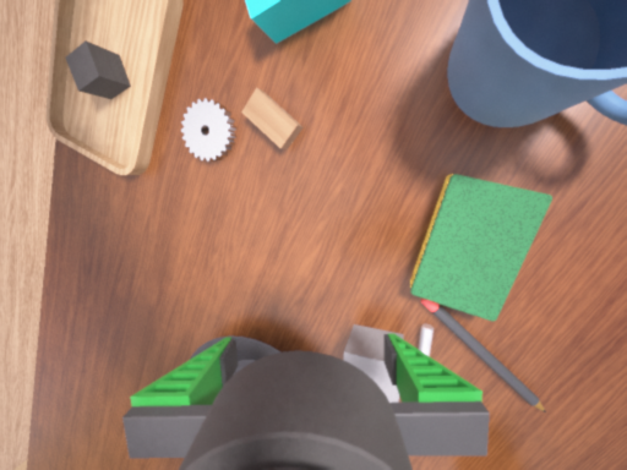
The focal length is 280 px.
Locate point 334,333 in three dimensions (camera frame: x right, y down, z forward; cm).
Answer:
(2.1, 9.6, 26.9)

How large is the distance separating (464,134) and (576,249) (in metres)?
0.112

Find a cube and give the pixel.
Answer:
[371,356]

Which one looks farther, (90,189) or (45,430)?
(45,430)

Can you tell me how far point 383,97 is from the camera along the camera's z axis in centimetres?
21.4

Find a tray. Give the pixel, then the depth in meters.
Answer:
(119, 114), 0.295 meters

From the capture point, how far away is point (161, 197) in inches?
11.94

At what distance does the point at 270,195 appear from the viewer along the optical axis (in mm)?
261

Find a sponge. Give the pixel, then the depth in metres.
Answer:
(476, 244), 0.190 metres

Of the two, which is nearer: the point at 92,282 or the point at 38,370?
the point at 92,282

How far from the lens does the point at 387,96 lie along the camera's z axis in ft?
0.699

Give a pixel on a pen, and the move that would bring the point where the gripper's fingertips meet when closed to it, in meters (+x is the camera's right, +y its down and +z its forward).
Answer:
[484, 354], offset (0.138, 0.034, 0.073)

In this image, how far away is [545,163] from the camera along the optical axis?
19.1 cm

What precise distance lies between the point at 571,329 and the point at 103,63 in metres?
0.456

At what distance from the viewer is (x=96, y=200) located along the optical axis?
0.336 m

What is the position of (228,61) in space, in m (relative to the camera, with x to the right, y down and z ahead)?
(-0.076, -0.155, 0.248)

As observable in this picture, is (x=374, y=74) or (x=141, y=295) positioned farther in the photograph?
(x=141, y=295)

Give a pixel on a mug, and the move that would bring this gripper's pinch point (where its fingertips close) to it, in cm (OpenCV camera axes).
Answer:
[529, 81], offset (9.1, -12.4, -3.3)

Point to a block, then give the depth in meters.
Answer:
(272,119), 0.231 meters

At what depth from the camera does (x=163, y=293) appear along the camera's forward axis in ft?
1.086

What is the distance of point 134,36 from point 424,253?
33.7 centimetres

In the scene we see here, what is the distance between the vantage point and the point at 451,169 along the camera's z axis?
20.9cm

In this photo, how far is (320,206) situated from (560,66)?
17.3 centimetres
